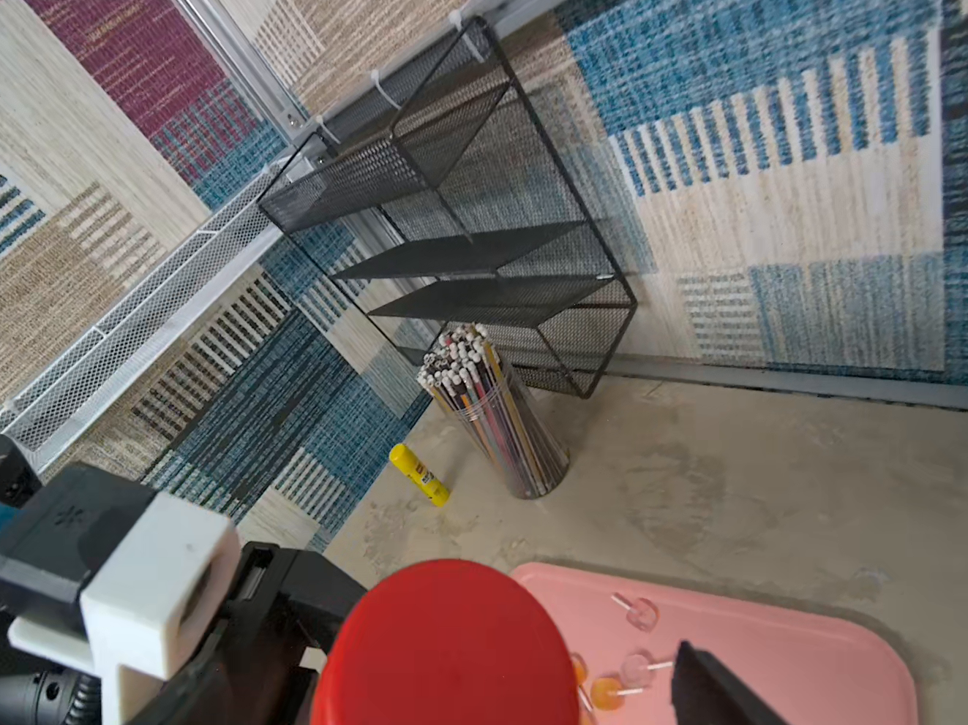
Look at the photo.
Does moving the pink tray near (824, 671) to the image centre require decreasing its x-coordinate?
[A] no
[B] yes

[B]

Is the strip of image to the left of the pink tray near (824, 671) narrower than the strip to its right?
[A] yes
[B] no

[B]

